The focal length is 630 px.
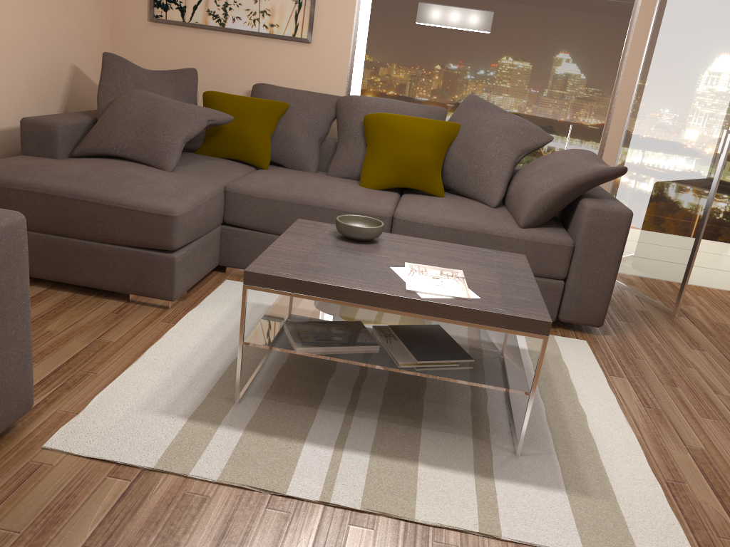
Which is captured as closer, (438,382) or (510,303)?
(510,303)

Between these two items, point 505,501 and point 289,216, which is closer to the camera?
point 505,501

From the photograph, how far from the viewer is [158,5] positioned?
15.7 feet

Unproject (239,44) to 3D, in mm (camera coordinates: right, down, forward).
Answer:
(-960, -1748, 4823)

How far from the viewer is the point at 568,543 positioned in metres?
1.95

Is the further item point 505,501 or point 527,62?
point 527,62

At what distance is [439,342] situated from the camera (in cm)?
257

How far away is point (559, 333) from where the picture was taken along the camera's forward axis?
363 cm

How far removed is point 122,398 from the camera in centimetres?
239

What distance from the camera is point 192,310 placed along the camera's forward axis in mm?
3241

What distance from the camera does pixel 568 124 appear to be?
15.5 ft

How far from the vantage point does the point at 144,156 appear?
3665 millimetres

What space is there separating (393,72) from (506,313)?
3059 mm

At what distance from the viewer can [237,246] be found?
3.76 meters

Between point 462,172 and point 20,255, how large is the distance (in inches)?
109

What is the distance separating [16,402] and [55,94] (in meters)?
3.01

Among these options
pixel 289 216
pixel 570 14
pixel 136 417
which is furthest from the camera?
pixel 570 14

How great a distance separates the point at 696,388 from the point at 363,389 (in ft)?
5.68

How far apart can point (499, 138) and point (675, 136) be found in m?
1.25

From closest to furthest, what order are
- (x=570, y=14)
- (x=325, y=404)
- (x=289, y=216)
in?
(x=325, y=404) → (x=289, y=216) → (x=570, y=14)

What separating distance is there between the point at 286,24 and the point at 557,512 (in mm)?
3930

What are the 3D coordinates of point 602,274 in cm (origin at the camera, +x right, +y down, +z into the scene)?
(132, 1, 353)

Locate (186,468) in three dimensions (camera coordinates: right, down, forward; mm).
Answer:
(-581, 634, 2057)
